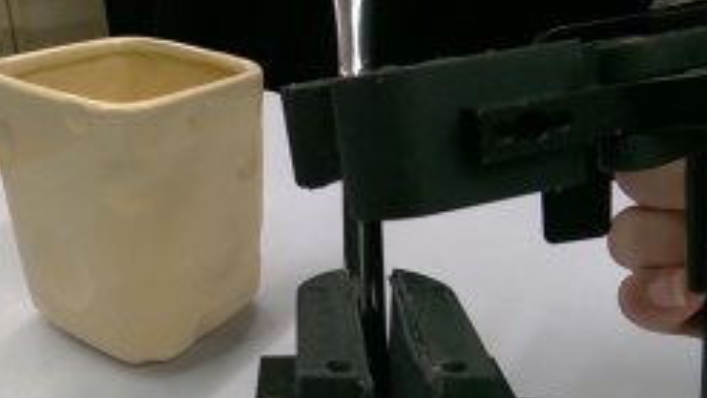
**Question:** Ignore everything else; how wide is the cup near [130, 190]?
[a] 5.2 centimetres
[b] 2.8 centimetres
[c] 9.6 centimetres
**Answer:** c

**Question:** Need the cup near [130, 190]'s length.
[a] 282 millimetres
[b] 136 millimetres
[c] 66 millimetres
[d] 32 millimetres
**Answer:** b

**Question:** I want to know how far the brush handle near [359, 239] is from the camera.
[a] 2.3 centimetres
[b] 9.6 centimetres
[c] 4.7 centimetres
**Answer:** b

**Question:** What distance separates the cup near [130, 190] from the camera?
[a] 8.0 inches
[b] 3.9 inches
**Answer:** a

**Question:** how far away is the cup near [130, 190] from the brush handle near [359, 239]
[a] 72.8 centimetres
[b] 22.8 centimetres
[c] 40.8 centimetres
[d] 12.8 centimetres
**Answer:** d

